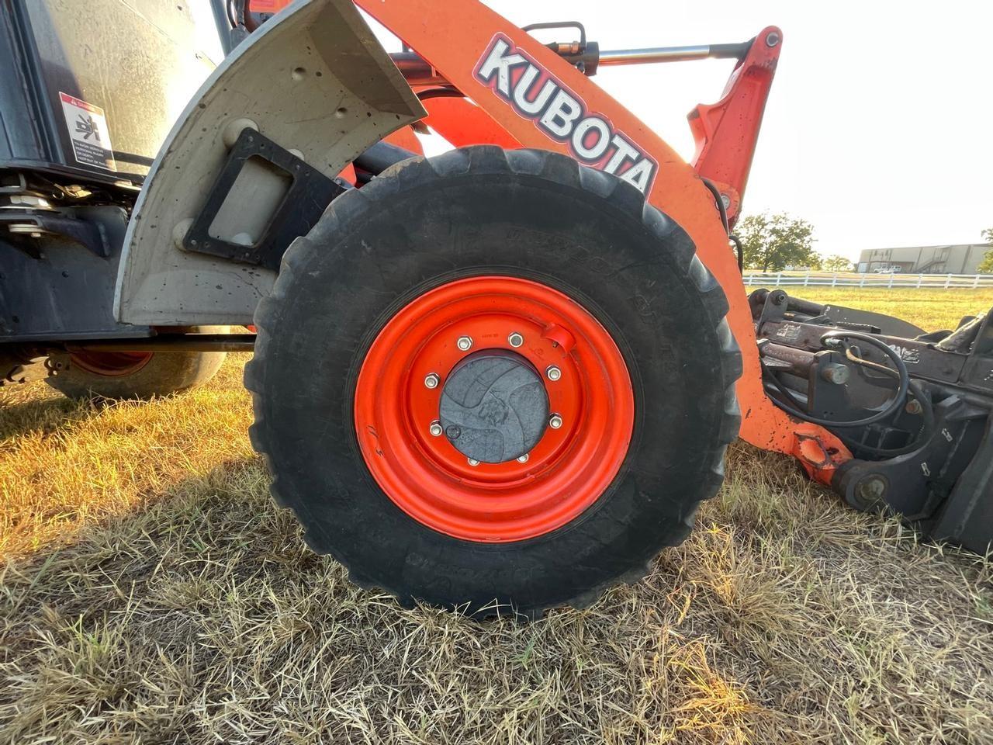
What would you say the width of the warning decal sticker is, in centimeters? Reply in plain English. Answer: The warning decal sticker is roughly 8.6 cm across.
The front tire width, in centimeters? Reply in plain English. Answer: The breadth of the front tire is about 87.6 cm.
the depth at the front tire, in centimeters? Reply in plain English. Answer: In this image, the depth of the front tire is roughly 104.4 cm.
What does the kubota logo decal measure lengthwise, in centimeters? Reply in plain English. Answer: The maximum extent of the kubota logo decal is roughly 44.0 cm.
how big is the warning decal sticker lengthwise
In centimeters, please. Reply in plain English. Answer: A ruler laid along the warning decal sticker would read about 18.8 cm.
